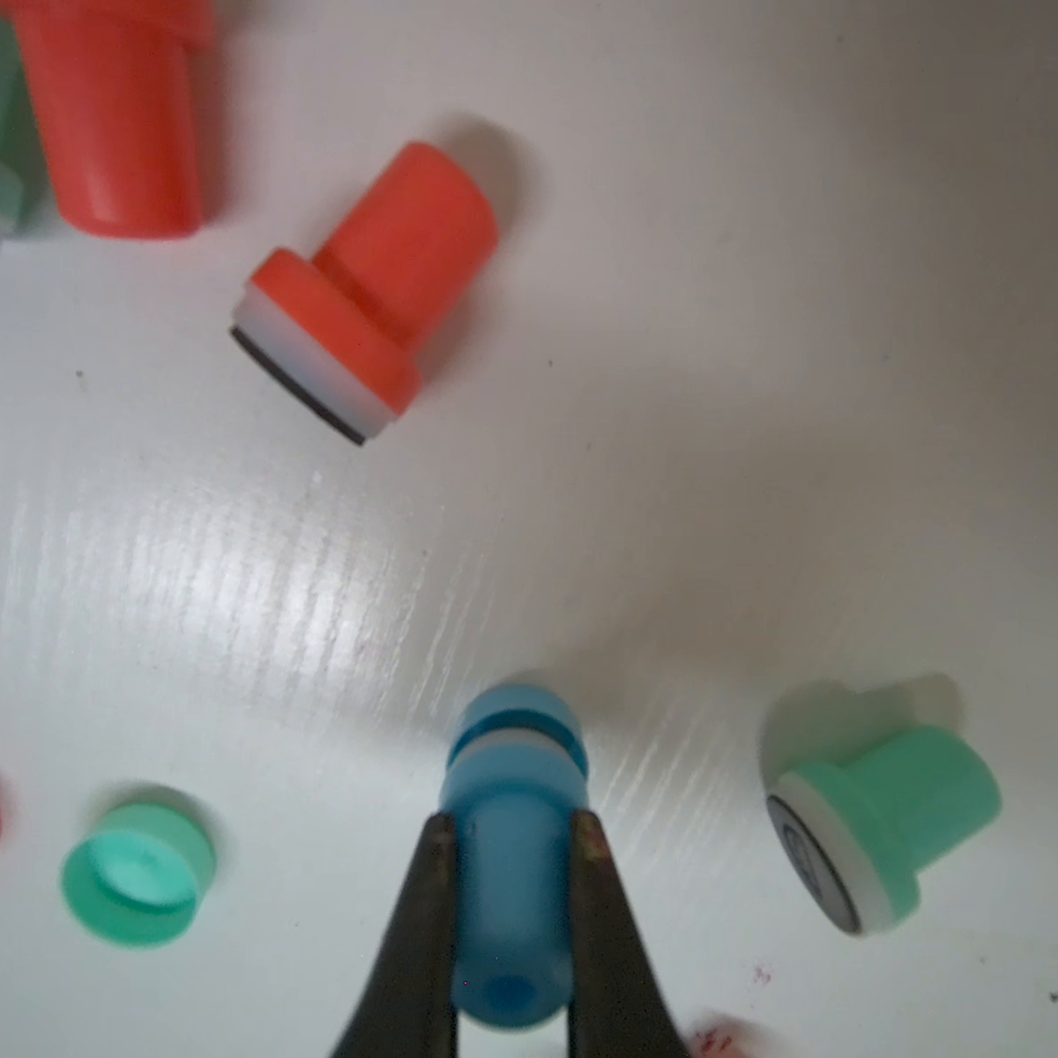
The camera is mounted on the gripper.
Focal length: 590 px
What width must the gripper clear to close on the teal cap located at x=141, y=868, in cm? 2.6 centimeters
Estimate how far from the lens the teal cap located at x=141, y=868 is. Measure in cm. 11.8 centimeters
